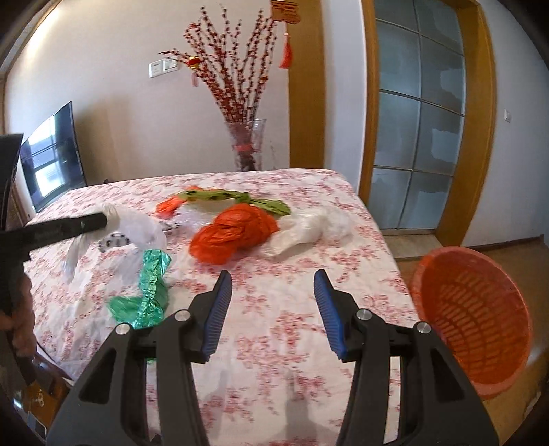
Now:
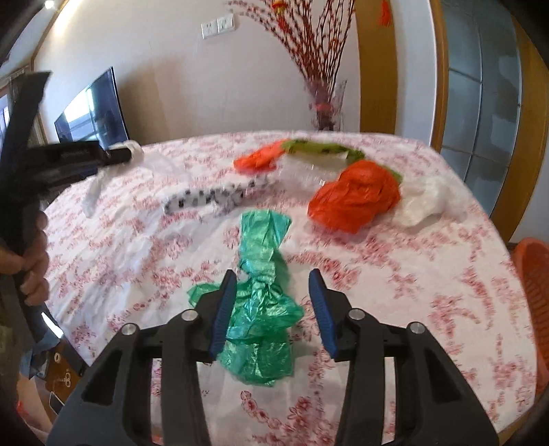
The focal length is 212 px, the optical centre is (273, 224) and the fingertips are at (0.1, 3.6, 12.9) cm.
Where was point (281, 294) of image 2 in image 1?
[157, 306]
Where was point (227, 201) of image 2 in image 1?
[142, 242]
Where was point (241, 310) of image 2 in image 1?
[135, 315]
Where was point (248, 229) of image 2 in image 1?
[146, 263]
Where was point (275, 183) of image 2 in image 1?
[177, 226]
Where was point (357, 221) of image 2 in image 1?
[219, 255]
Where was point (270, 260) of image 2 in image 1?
[154, 284]
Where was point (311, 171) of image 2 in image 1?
[203, 215]
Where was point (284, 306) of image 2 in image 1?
[156, 313]
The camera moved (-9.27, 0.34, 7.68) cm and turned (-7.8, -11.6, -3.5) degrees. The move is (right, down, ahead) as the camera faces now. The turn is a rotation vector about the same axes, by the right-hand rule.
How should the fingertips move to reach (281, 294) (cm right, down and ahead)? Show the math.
Same point in image 1: (157, 306)
Lens distortion: too large to triangulate
Depth by eye ~ 14.4 cm
Right of the camera ~ 0.6 cm
Down from the camera ~ 5.0 cm
From the fingertips = (right, down, depth) - fingertips = (0.6, 5.0, 14.4) - (0.1, 3.6, 12.9) = (0.5, 1.4, 1.5) cm
Between the fingers? maybe
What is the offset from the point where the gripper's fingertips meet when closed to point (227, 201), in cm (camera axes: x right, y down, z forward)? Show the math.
Same point in image 1: (142, 242)
Lens distortion: too large to triangulate
Depth by eye ~ 25.6 cm
Right of the camera = (x - centre x) * depth / focal length = (227 - 273) * 25.6 / 212 = -5.6 cm
Down from the camera = (y - centre y) * depth / focal length = (201 - 224) * 25.6 / 212 = -2.8 cm
From the fingertips = (right, down, depth) - fingertips = (-5.6, -2.8, 25.6) - (0.1, 3.6, 12.9) = (-5.7, -6.4, 12.7) cm
Between the fingers? no
